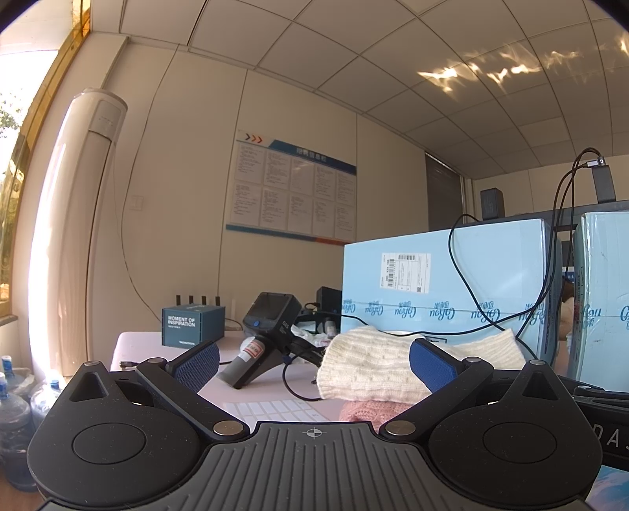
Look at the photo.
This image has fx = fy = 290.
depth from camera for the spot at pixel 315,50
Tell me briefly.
Roughly 182 cm from the viewpoint.

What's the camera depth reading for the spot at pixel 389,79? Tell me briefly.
About 210 cm.

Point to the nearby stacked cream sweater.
377,366

